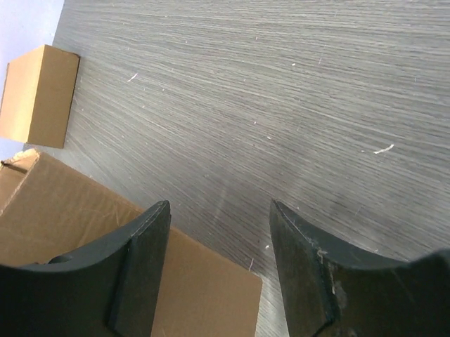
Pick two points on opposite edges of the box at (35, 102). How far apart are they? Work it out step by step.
Real size: about 17.8 cm
Opposite edges: (29, 143), (46, 44)
Apparent size = sqrt((46 - 29)^2 + (143 - 44)^2) = 100 px
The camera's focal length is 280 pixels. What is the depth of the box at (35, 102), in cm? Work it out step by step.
Distance = focal length * real size / apparent size = 280 * 17.8 / 100 = 49.8 cm
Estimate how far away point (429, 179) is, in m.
0.161
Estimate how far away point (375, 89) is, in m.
0.186
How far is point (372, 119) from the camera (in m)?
0.185
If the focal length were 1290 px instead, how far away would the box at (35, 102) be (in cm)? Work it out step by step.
Distance = focal length * real size / apparent size = 1290 * 17.8 / 100 = 229.6 cm
